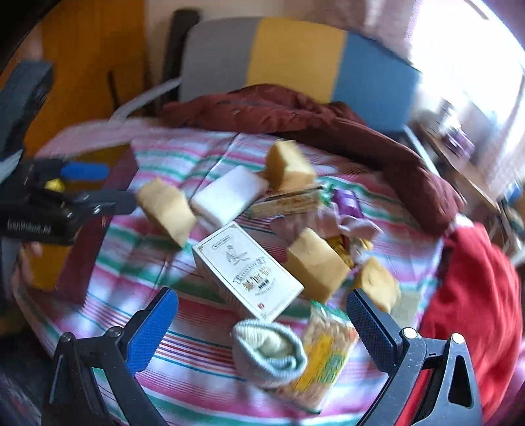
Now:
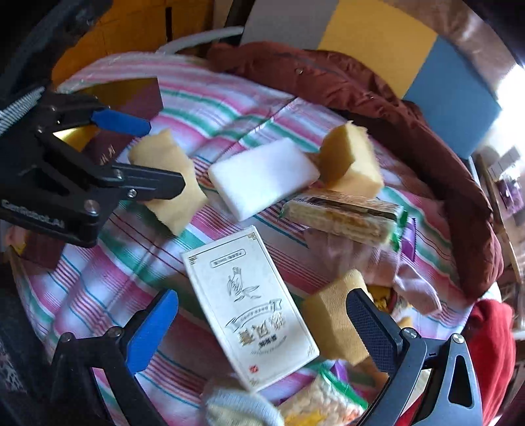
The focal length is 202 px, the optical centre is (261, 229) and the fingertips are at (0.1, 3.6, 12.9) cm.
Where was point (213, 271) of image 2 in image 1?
[215, 251]
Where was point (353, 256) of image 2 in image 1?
[304, 222]
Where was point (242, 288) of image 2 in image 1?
[236, 256]
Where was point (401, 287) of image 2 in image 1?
[346, 230]
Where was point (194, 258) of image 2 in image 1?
[201, 247]
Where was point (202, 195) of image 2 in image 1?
[192, 215]
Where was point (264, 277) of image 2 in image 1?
[248, 246]
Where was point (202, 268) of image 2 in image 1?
[208, 252]
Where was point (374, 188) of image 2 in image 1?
[309, 179]
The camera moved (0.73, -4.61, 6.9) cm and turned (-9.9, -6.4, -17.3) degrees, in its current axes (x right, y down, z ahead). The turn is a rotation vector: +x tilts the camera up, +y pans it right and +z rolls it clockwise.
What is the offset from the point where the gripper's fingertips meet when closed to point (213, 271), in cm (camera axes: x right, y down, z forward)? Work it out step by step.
In image 1: (215, 251)
Lens distortion: small
With the camera's turn undone = (215, 251) rotated by (9.9, 6.4, 17.3) degrees = (239, 205)
Disparity in y = 205 − 271 = -66 px
Pixels from centre = 205 − 229 = -24 px
Depth = (focal length × move down − pixels from centre × move ahead) ÷ disparity = (202 × (-4.61) − (-24) × 6.9) ÷ (-66) = (-931.22 − (-165.6)) ÷ (-66) = -765.62 ÷ (-66) = 11.6 cm
Right of the camera ≈ -2.9 cm
Down from the camera ≈ 2.5 cm
Offset = (right, down, depth) − fingertips = (-2.9, 2.5, 11.6) − (0.1, 3.6, 12.9) = (-3.0, -1.1, -1.3) cm
If I closed now, would that point be between the fingertips? maybe
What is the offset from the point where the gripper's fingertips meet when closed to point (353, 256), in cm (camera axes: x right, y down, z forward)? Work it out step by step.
In image 1: (304, 222)
Lens distortion: small
With the camera's turn undone = (304, 222) rotated by (9.9, 6.4, 17.3) degrees = (334, 204)
Disparity in y = 204 − 256 = -52 px
Pixels from centre = 204 − 229 = -25 px
Depth = (focal length × move down − pixels from centre × move ahead) ÷ disparity = (202 × (-4.61) − (-25) × 6.9) ÷ (-52) = (-931.22 − (-172.5)) ÷ (-52) = -758.72 ÷ (-52) = 14.6 cm
Right of the camera ≈ 7.2 cm
Down from the camera ≈ 2.1 cm
Offset = (right, down, depth) − fingertips = (7.2, 2.1, 14.6) − (0.1, 3.6, 12.9) = (7.1, -1.5, 1.7) cm
If I closed now, would that point be between the fingertips? no
